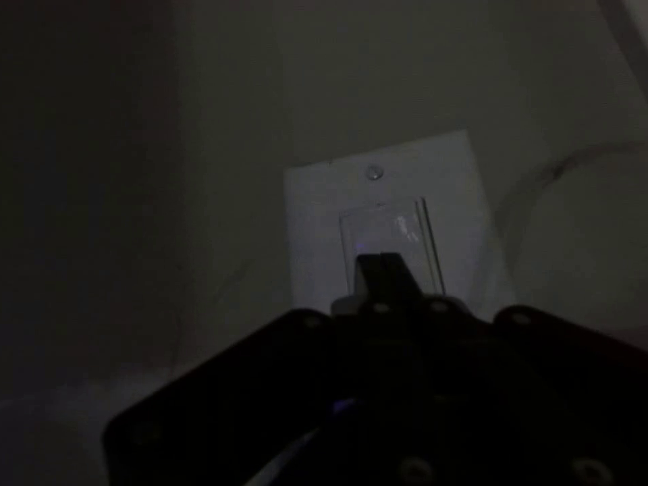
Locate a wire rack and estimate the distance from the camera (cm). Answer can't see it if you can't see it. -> can't see it
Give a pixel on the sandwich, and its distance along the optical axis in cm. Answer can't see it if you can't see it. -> can't see it
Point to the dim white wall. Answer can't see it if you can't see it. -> (239, 101)
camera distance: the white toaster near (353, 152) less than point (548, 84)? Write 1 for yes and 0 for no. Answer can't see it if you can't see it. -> can't see it
